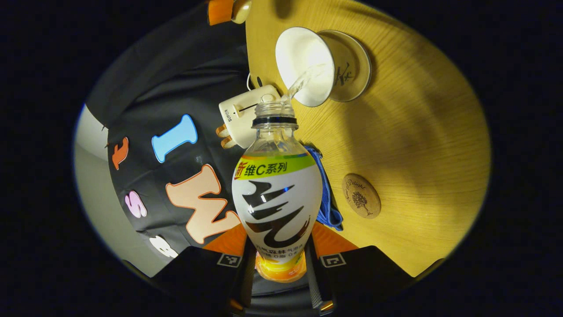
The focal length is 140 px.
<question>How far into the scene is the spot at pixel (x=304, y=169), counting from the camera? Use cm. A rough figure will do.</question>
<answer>8cm.</answer>
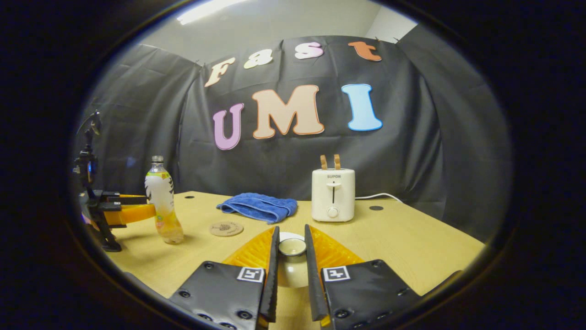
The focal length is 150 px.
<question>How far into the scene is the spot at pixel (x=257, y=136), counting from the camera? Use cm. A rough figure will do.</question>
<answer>80cm.</answer>
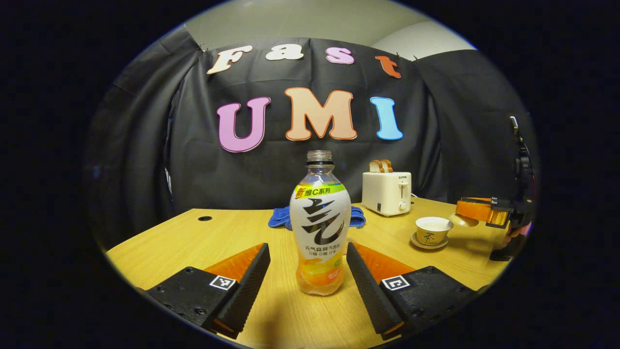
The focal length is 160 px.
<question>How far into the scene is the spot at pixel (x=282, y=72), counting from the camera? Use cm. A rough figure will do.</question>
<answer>72cm.</answer>
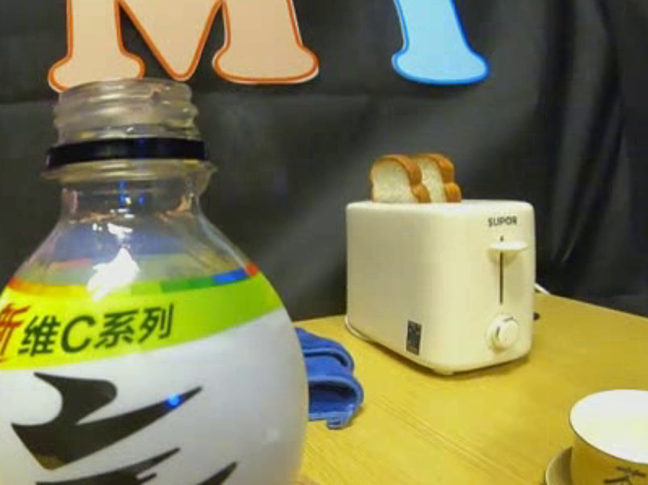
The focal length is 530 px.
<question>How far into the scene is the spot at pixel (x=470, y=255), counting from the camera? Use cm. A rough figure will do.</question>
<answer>46cm.</answer>
